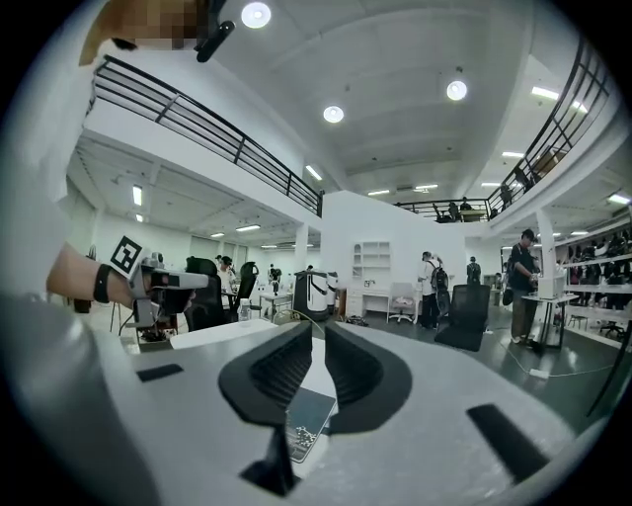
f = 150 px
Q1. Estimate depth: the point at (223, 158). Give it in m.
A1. 2.087 meters

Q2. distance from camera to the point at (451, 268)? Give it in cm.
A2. 288.7 centimeters

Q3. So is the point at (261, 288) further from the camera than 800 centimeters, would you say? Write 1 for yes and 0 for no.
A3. 0

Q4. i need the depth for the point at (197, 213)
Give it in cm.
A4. 393.9 centimeters

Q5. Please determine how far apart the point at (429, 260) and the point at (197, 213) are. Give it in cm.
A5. 646.4 centimeters

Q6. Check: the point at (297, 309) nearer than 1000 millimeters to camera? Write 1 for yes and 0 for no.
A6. 0

